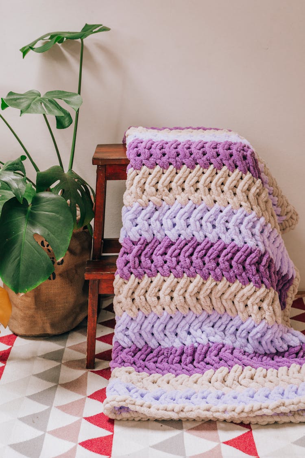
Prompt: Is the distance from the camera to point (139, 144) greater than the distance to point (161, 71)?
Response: Nope.

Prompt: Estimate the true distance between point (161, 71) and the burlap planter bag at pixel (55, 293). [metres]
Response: Approximately 0.61 m.

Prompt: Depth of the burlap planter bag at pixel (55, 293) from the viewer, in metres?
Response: Approximately 1.54 m.

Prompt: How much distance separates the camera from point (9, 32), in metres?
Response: Approximately 1.59 m.

